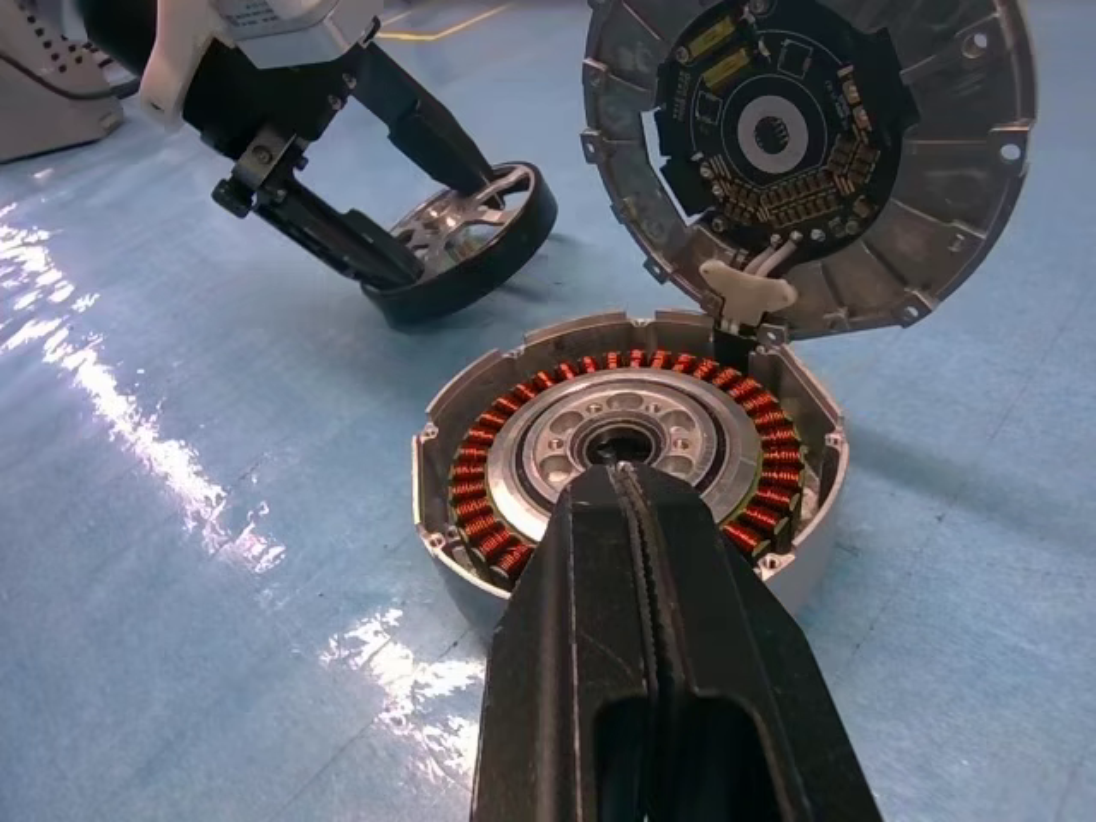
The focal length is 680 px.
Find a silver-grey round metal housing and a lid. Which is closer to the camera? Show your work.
Silver-grey round metal housing: pixel (964, 52), depth: about 10.7 cm
Lid: pixel (853, 129), depth: about 12.8 cm
Comparison: 10.7 < 12.8
Closer to the camera: silver-grey round metal housing
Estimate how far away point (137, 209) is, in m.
0.443
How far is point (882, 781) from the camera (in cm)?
12.2
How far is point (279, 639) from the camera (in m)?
0.170
